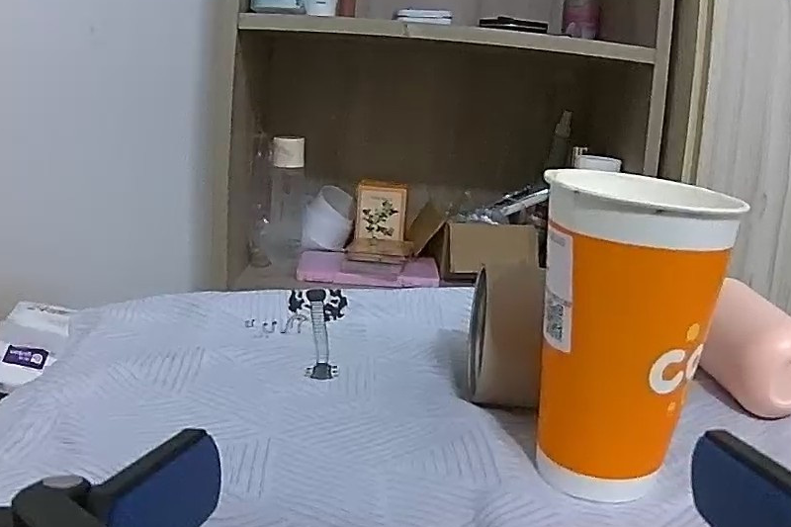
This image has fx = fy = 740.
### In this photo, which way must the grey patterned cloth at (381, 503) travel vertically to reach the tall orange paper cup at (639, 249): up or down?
up

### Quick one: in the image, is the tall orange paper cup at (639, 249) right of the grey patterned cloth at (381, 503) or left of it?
right

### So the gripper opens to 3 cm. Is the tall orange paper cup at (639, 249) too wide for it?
yes

